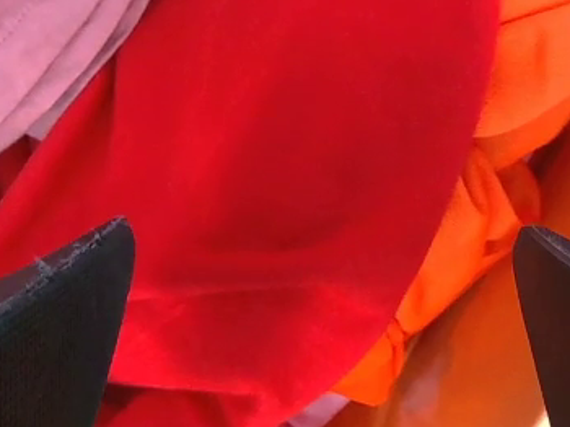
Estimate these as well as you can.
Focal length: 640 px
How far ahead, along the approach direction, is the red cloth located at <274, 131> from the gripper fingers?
roughly 39 mm
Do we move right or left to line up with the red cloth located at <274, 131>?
left
